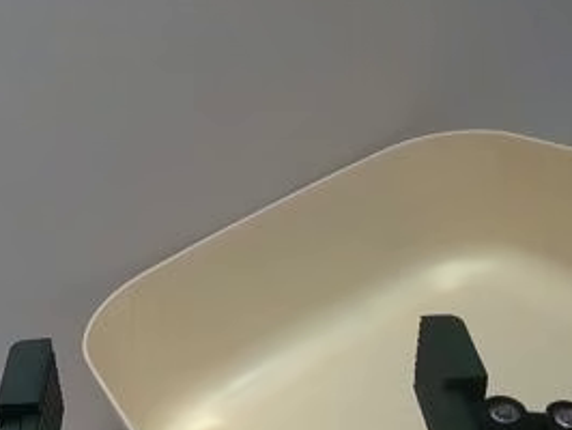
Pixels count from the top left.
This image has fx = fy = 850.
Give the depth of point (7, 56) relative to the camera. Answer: 13.2 in
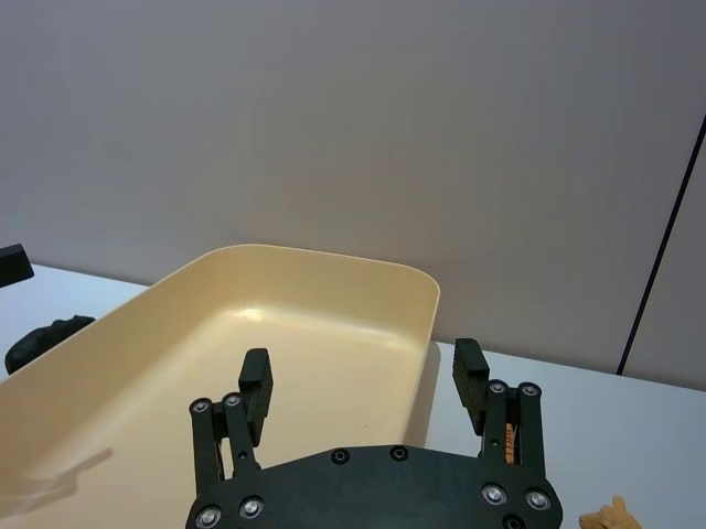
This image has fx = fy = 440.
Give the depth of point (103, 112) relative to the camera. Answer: 18.4 in
